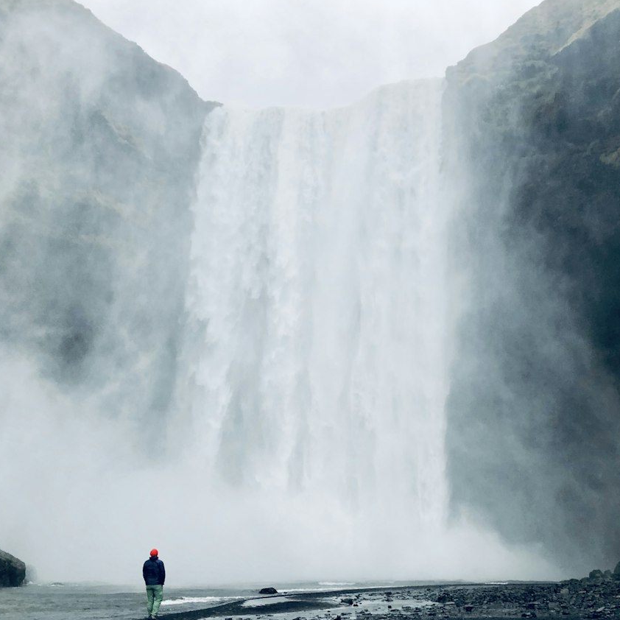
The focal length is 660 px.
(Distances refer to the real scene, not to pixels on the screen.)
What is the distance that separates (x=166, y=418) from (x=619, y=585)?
29.5 meters

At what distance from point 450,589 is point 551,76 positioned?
26.6 m

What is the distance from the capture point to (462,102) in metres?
38.8

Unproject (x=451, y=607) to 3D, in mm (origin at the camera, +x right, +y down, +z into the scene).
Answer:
(3279, 6924, 15137)

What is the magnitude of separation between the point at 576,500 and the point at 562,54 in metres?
22.5

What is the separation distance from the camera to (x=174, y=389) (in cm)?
4192

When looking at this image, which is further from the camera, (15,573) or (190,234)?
(190,234)

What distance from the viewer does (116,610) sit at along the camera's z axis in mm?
16029

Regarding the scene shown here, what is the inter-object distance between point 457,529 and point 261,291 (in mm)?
18368

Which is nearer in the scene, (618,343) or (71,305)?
(618,343)

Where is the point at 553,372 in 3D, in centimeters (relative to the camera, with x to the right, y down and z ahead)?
(1226, 317, 3278)

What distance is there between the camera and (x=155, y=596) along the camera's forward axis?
13.7 metres

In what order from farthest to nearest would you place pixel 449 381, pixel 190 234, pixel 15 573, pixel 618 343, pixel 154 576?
pixel 190 234, pixel 449 381, pixel 618 343, pixel 15 573, pixel 154 576

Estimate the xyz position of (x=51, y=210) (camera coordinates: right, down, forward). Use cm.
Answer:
(-1571, -606, 4044)

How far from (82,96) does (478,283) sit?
27.8m

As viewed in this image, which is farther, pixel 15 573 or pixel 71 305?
pixel 71 305

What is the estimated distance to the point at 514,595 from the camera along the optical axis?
16.9 meters

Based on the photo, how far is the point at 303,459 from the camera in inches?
1445

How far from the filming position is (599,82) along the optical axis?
3215 centimetres

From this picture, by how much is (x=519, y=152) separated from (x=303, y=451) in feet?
66.6

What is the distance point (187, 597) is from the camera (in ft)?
60.0

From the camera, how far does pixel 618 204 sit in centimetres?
3096

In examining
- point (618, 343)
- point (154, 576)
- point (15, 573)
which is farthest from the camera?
point (618, 343)
